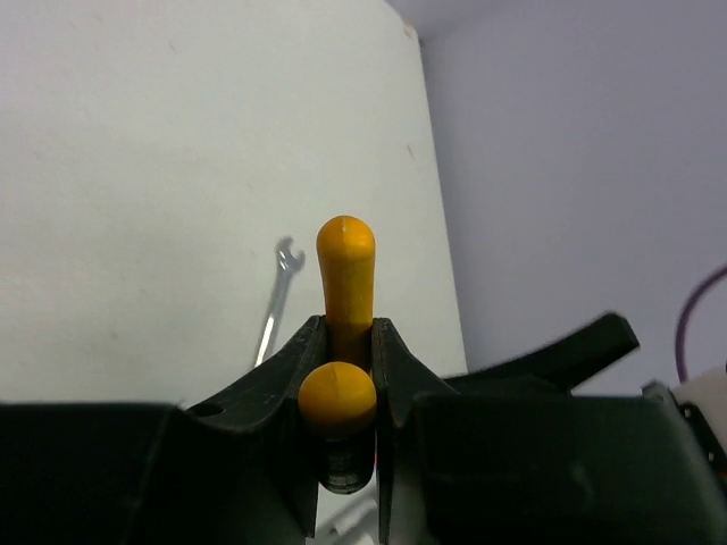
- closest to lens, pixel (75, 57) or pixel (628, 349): pixel (628, 349)
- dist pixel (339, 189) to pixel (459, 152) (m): 0.368
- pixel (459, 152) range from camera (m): 0.824
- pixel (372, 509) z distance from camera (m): 0.502
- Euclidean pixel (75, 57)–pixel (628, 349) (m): 0.393
